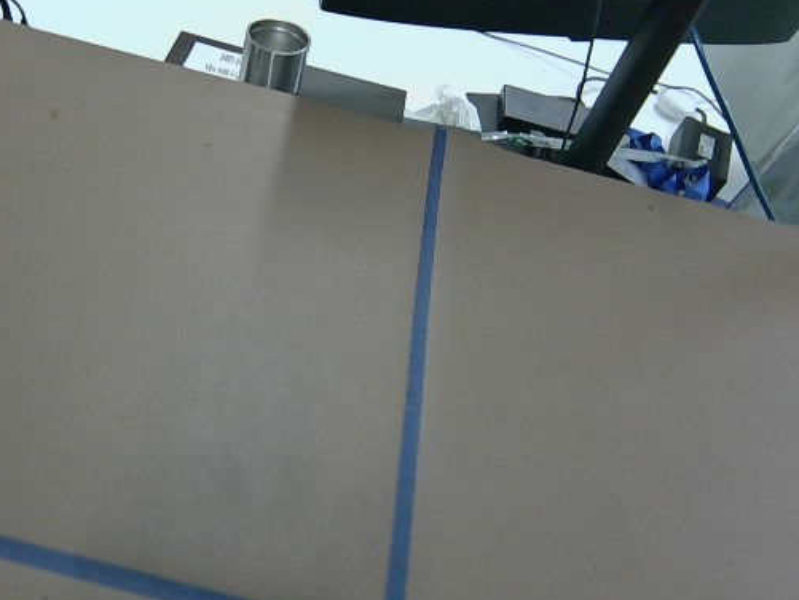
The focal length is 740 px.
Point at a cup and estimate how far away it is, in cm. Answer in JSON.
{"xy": [278, 45], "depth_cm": 63.9}
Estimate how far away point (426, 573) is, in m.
0.367
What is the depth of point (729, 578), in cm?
39.4
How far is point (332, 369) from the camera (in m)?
0.438
